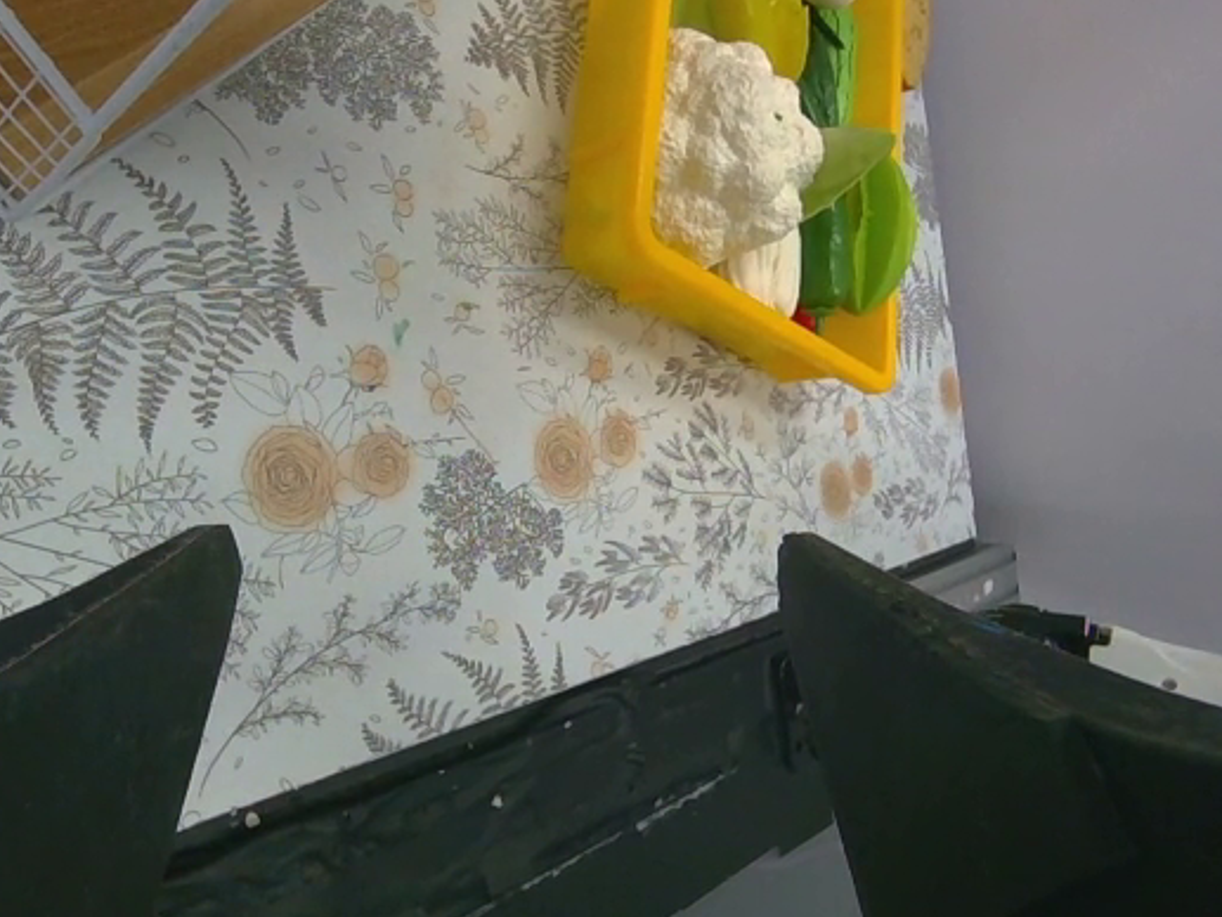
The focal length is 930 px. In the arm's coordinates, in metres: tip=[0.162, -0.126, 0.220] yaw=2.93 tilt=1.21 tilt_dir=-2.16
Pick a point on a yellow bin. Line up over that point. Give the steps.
Yellow bin: pixel (613, 246)
Where the gripper would land: (64, 573)
Offset right in the image ~ 0.207 m
Offset up in the image ~ 0.151 m
Image right, in the arm's axes = (cos(yaw), sin(yaw)) = (cos(2.93), sin(2.93)) = (-0.978, 0.210)
Image up, in the arm's axes = (-sin(yaw), cos(yaw)) = (-0.210, -0.978)
Move = offset right * image right + offset up * image up = 0.207 * (-0.978, 0.210) + 0.151 * (-0.210, -0.978) = (-0.234, -0.104) m
Target = tip + move = (0.162, -0.126) + (-0.234, -0.104) = (-0.072, -0.230) m
Length of the move = sqrt((-0.234)**2 + (-0.104)**2) = 0.256 m
Lined up already (within 0.02 m)? 0.256 >= 0.02, so no
